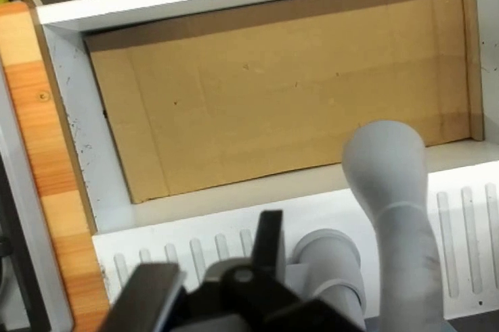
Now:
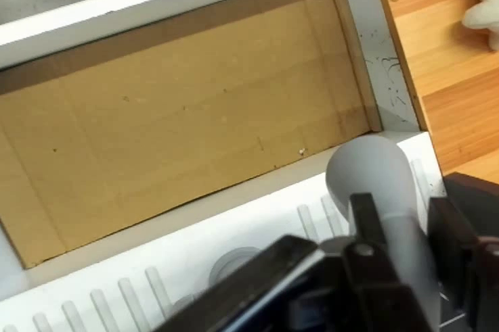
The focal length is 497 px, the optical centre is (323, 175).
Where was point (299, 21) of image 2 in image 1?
[423, 18]
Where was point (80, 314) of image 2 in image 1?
[179, 257]
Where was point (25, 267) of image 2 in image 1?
[133, 202]
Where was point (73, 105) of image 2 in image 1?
[199, 65]
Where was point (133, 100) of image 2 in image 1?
[252, 69]
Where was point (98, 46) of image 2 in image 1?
[231, 13]
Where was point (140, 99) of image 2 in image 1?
[258, 69]
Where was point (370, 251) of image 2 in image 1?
on the gripper
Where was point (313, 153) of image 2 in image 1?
hidden
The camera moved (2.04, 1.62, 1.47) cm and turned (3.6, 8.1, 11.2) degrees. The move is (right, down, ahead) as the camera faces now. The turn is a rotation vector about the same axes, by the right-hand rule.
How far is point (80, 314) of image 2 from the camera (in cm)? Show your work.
Match in image 1: (179, 257)
Lens distortion: small
Corrected for the turn = (179, 257) rotated by (-3.6, -8.1, -11.2) degrees = (120, 330)
Parallax in x = 120 - 80 = 40 px
Pixels from centre = 120 - 323 = -203 px
Depth = (focal length · move right - pixels from centre · move ahead) / parallax = (497 · 2.04 - (-203) · 1.47) / 40 = (1013.88 - (-298.41)) / 40 = 1312.29 / 40 = 32.8 cm
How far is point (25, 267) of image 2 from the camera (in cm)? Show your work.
Match in image 1: (133, 202)
Lens distortion: small
Corrected for the turn = (133, 202) rotated by (-3.6, -8.1, -11.2) degrees = (59, 283)
Parallax in x = 59 - 25 = 34 px
Pixels from centre = 59 - 323 = -264 px
Depth = (focal length · move right - pixels from centre · move ahead) / parallax = (497 · 2.04 - (-264) · 1.47) / 34 = (1013.88 - (-388.08)) / 34 = 1401.96 / 34 = 41.2 cm
